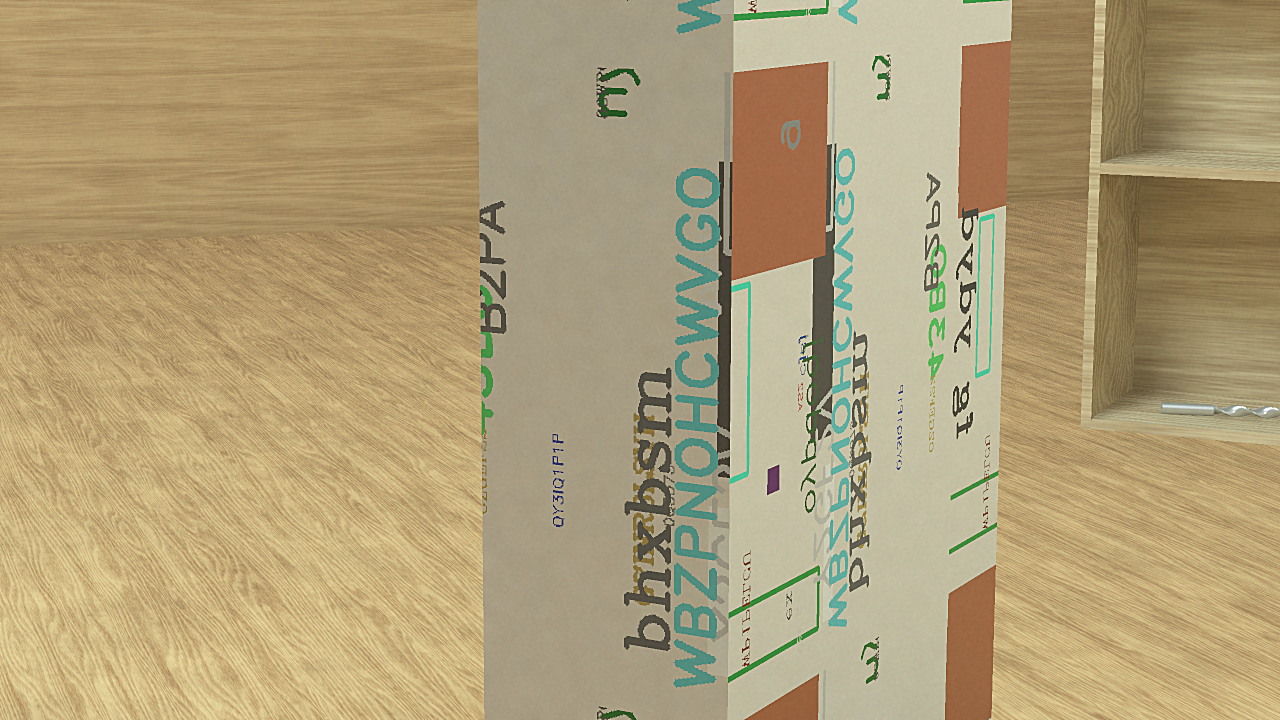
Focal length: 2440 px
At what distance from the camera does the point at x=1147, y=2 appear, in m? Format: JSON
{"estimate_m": 2.37}
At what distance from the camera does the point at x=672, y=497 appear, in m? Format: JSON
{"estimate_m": 0.33}
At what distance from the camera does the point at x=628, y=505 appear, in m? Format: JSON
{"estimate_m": 0.33}
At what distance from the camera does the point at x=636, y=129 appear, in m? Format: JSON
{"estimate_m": 0.32}
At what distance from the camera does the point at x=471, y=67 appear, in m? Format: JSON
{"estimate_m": 3.77}
